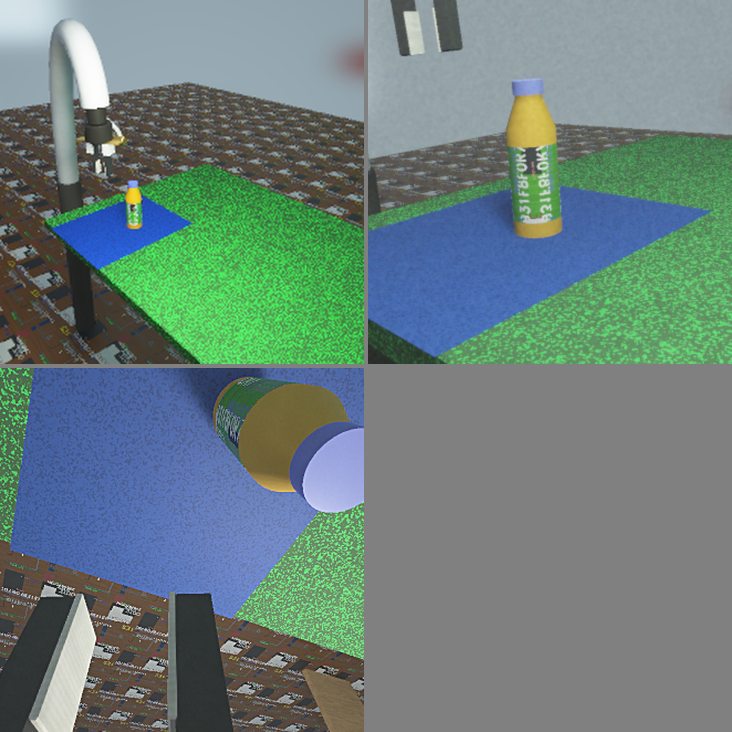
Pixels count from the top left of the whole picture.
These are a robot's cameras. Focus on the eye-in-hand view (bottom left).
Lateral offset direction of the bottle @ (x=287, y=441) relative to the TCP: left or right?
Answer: right
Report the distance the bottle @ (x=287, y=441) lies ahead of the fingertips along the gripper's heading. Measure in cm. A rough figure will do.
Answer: approximately 6 centimetres
